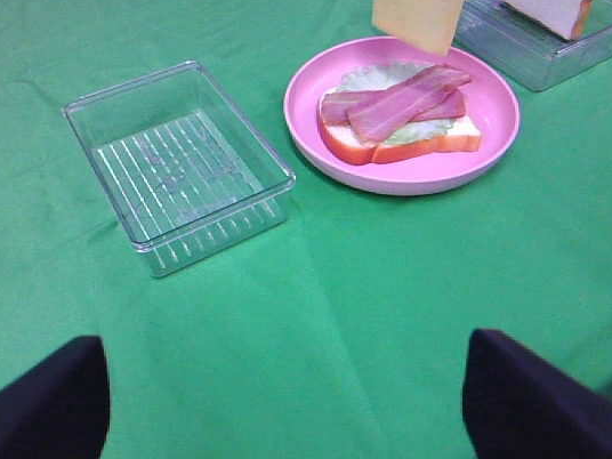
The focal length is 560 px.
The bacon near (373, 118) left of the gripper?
no
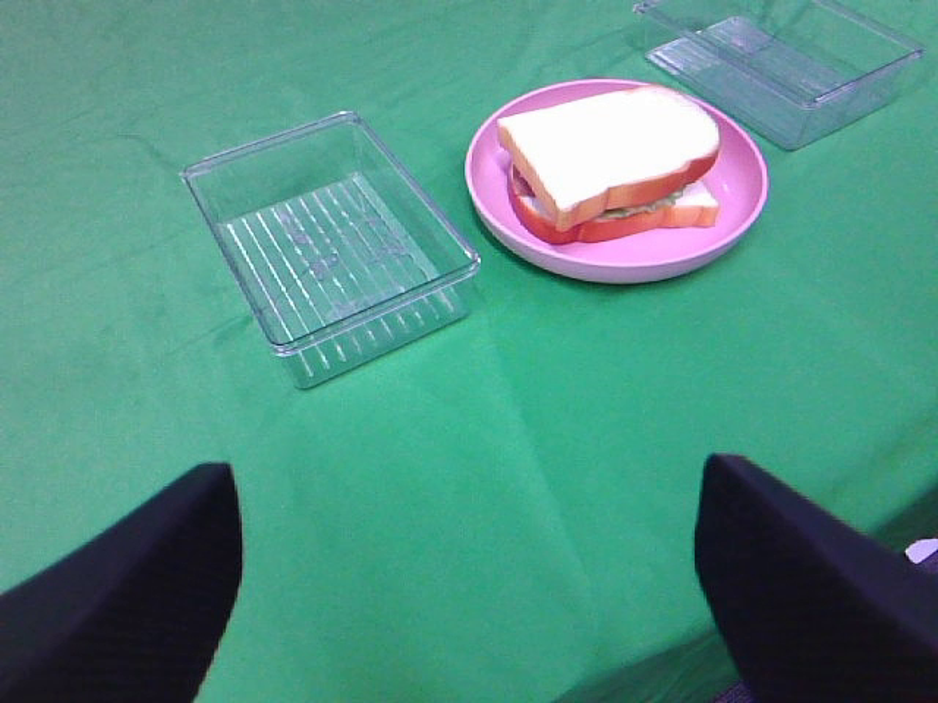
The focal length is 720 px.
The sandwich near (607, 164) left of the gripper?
no
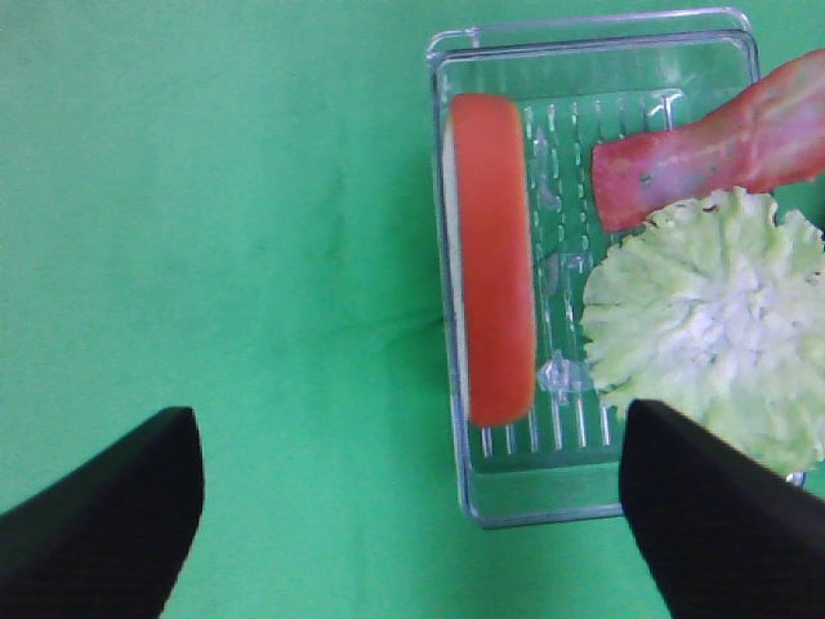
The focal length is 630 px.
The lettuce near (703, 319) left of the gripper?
no
